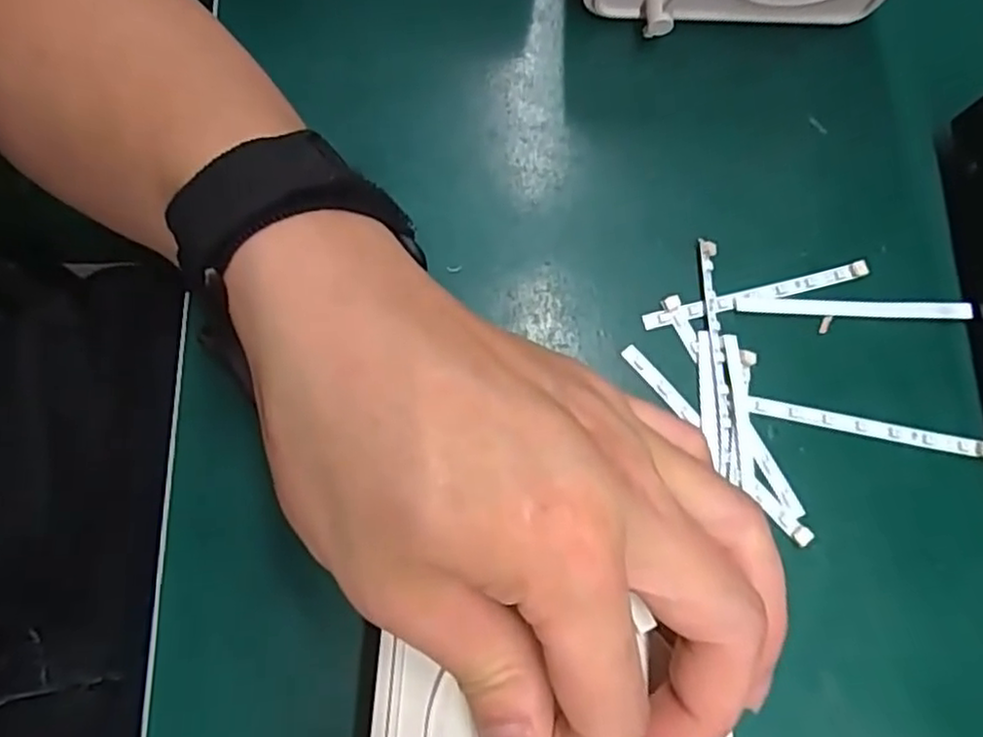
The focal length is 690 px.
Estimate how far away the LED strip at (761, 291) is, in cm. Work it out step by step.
Opposite edges: (644, 325), (869, 268)
Physical span: about 8.8 cm
Span in pixels = sqrt((869 - 644)^2 + (325 - 268)^2) = 232 px
Distance = focal length * physical span / span in pixels = 690 * 8.8 / 232 = 26.2 cm
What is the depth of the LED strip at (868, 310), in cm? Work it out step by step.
Opposite edges: (734, 306), (974, 312)
Physical span: about 9.1 cm
Span in pixels = sqrt((974 - 734)^2 + (312 - 306)^2) = 240 px
Distance = focal length * physical span / span in pixels = 690 * 9.1 / 240 = 26.2 cm
